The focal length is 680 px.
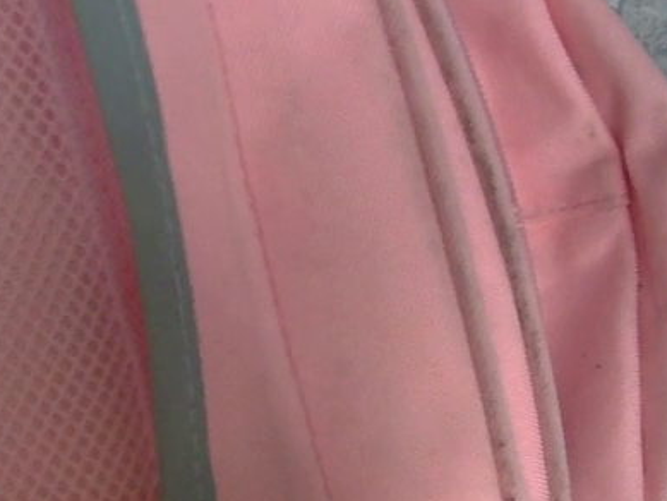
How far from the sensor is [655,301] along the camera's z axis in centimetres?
14.4

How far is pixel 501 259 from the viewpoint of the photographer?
130mm

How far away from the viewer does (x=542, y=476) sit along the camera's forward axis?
13.0cm

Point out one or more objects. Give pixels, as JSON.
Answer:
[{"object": "bag", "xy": [312, 234]}]

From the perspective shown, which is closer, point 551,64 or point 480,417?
point 480,417

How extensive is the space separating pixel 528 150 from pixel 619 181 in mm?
21

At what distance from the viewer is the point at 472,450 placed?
115 mm

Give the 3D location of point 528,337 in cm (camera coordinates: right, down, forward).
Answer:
(3.7, 1.7, 13.1)

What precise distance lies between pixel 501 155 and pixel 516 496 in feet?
0.208

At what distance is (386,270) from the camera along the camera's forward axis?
0.110 metres

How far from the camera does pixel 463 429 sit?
115 millimetres

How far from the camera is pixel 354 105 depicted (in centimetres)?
11.2

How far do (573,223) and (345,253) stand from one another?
63mm

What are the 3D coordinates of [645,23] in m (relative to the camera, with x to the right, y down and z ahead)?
(0.122, -0.089, 0.280)

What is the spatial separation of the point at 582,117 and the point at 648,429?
0.066 meters

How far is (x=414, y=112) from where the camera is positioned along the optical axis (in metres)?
0.119

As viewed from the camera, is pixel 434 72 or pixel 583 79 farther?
pixel 583 79
